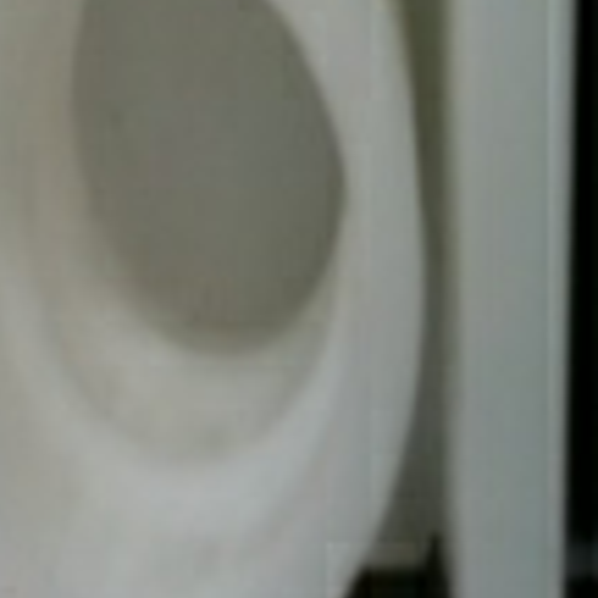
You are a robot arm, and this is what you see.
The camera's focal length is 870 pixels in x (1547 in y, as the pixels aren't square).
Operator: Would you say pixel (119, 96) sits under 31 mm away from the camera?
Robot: no
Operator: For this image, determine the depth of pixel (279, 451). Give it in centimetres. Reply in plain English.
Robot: Relative to the camera, pixel (279, 451) sits at a depth of 6.2 cm.
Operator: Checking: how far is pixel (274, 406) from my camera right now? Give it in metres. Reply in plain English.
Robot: The estimated depth of pixel (274, 406) from the camera is 0.067 m.
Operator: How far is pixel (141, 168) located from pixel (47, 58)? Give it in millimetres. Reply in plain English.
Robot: From pixel (141, 168) to pixel (47, 58) it is 9 mm.
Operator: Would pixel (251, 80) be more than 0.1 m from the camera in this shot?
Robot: no
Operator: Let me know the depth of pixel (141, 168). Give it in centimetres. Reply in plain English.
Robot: From the viewpoint of this photo, pixel (141, 168) is 7.3 cm away.
